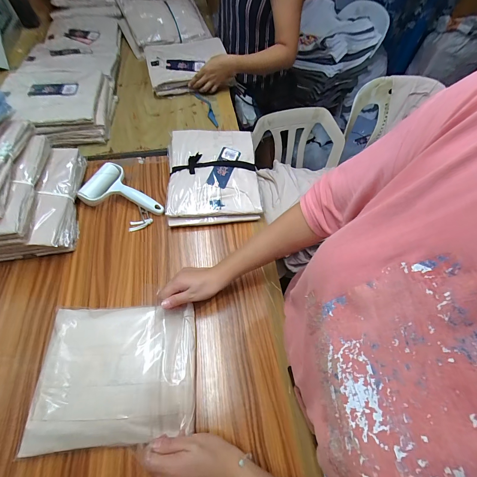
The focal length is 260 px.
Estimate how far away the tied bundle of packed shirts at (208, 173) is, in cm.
62.8
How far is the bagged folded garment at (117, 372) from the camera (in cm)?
41.9
